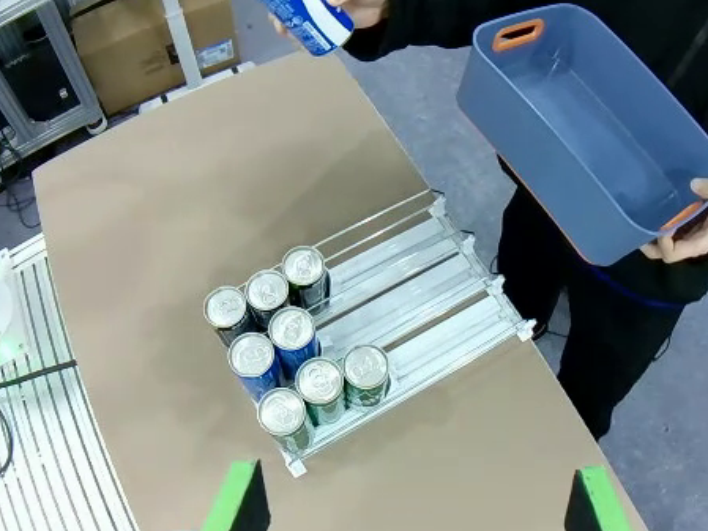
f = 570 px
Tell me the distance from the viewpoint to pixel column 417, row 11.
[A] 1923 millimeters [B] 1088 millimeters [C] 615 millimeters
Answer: [C] 615 millimeters
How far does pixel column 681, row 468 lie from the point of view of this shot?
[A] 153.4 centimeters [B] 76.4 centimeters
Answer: [A] 153.4 centimeters
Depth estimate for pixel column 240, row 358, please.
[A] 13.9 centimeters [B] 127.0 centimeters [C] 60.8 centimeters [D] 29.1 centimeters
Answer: [C] 60.8 centimeters
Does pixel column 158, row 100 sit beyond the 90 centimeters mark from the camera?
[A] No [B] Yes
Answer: [B] Yes
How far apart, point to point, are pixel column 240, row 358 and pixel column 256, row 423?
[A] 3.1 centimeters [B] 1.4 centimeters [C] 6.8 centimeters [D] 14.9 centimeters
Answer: [D] 14.9 centimeters
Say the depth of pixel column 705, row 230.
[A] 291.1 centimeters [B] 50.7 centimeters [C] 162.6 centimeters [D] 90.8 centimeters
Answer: [B] 50.7 centimeters
